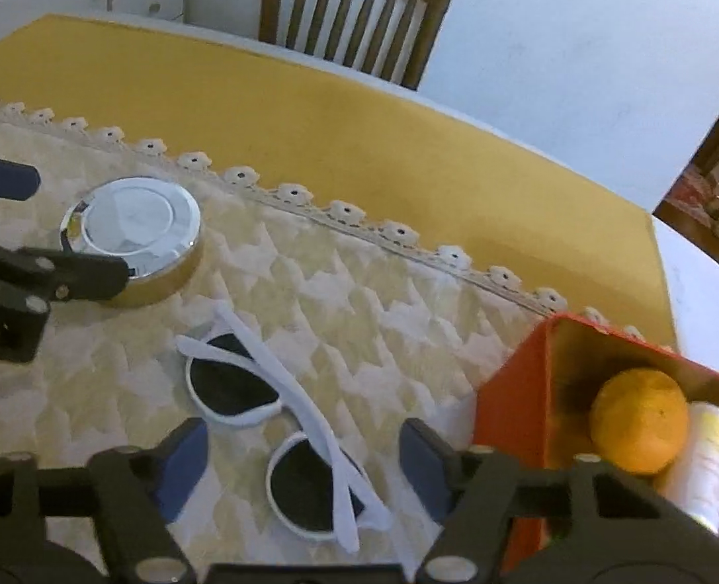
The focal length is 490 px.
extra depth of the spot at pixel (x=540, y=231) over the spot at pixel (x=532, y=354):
141 mm
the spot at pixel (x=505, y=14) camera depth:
891 mm
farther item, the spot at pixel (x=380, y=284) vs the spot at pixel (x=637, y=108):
The spot at pixel (x=637, y=108)
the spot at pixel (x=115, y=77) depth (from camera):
350 mm
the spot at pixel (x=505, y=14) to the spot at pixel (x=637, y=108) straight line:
368 mm
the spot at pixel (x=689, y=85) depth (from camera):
852 mm
